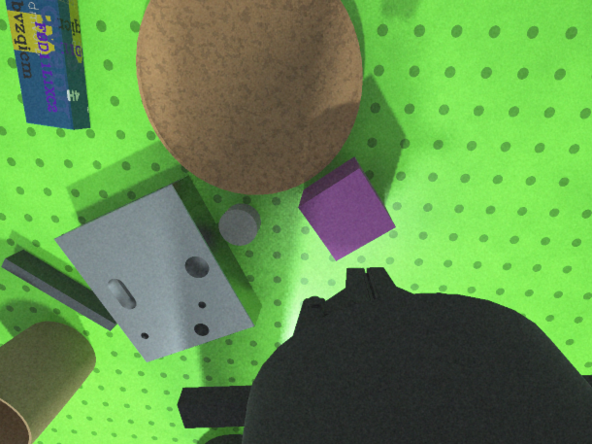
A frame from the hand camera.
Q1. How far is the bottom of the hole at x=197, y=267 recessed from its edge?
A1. 10 mm.

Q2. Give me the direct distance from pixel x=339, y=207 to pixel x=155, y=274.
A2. 133 mm.

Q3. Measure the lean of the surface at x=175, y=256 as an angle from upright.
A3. 90°.

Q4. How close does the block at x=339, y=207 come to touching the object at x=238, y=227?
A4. 36 mm.

